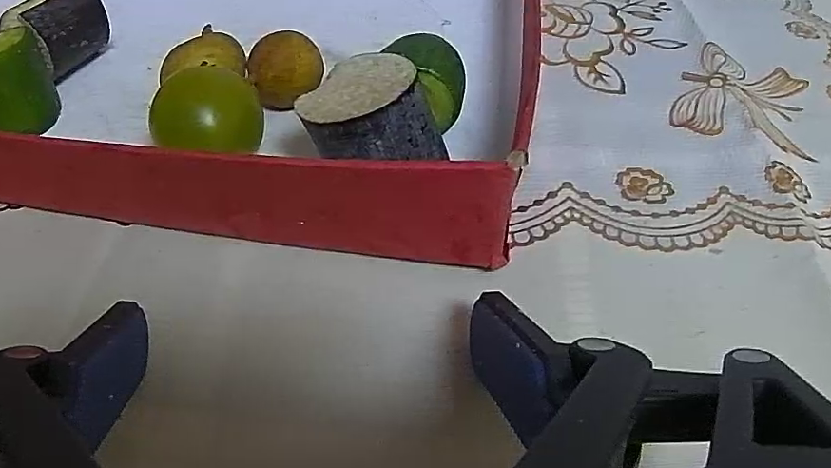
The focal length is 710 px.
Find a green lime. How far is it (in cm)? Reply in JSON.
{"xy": [208, 106], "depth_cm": 20.5}
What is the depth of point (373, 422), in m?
0.148
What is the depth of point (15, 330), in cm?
17.5
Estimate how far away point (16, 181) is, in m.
0.206
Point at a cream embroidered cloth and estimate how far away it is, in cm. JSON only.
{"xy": [810, 152], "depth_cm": 20.7}
